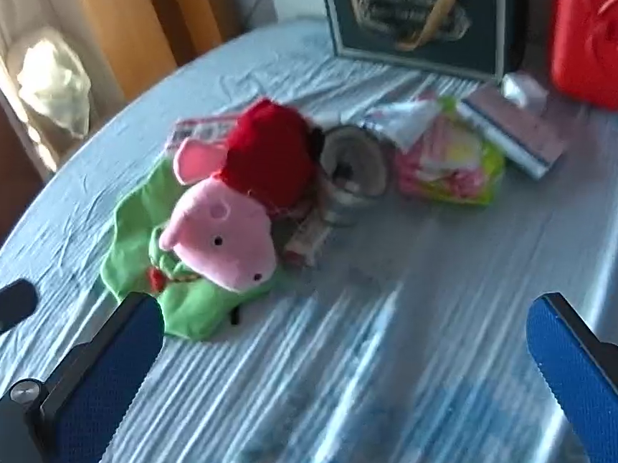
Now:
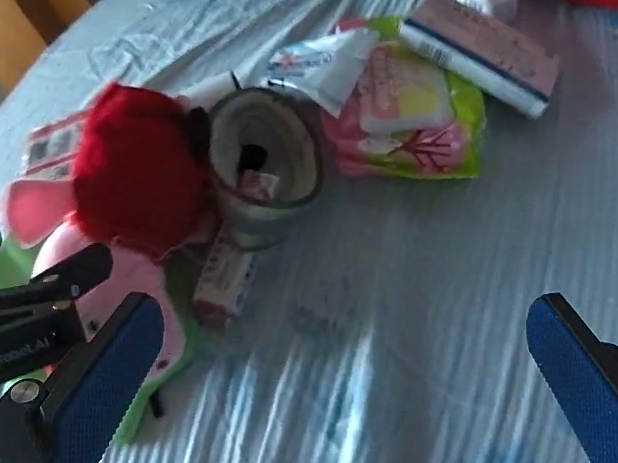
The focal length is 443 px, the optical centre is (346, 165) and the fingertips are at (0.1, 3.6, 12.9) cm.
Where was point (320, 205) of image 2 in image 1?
[382, 206]
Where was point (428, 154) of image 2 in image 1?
[459, 186]
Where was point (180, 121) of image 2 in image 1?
[306, 133]
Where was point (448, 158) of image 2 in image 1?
[471, 190]
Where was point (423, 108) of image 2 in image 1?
[462, 158]
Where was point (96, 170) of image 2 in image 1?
[245, 147]
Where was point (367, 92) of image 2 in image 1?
[428, 141]
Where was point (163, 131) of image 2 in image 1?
[294, 135]
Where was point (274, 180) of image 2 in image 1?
[355, 186]
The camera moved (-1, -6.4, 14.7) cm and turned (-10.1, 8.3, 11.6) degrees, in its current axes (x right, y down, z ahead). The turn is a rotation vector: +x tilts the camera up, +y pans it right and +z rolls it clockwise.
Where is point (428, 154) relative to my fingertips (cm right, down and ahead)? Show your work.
Same point in image 1: (459, 186)
Lens distortion: small
Without the rotation = (459, 186) rotated by (10.1, -8.3, -11.6) degrees = (388, 92)
Parallax in y = 92 - 154 = -62 px
Pixels from centre = 92 - 165 = -73 px
Depth = (focal length * move down - pixels from centre * move ahead) / parallax = (443 * (-6.4) - (-73) * 14.7) / (-62) = (-2835.2 - (-1073.1)) / (-62) = -1762.1 / (-62) = 28.4 cm
Right of the camera = (x - centre x) * depth / focal length = (428 - 346) * 28.4 / 443 = 5.3 cm
Down from the camera = (y - centre y) * depth / focal length = (154 - 165) * 28.4 / 443 = -0.7 cm
From the fingertips = (right, down, depth) - fingertips = (5.3, -0.7, 28.4) - (0.1, 3.6, 12.9) = (5.2, -4.3, 15.5) cm
Would the fingertips close on that exact spot? no
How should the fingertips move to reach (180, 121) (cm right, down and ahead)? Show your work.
Same point in image 1: (306, 133)
Lens distortion: small
Without the rotation = (306, 133) rotated by (10.1, -8.3, -11.6) degrees = (224, 67)
Parallax in y = 67 - 121 = -54 px
Pixels from centre = 67 - 165 = -98 px
Depth = (focal length * move down - pixels from centre * move ahead) / parallax = (443 * (-6.4) - (-98) * 14.7) / (-54) = (-2835.2 - (-1440.6)) / (-54) = -1394.6 / (-54) = 25.8 cm
Right of the camera ≈ -10.3 cm
Down from the camera ≈ -2.7 cm
From the fingertips = (right, down, depth) - fingertips = (-10.3, -2.7, 25.8) - (0.1, 3.6, 12.9) = (-10.4, -6.3, 12.9) cm
Would the fingertips close on that exact spot? no
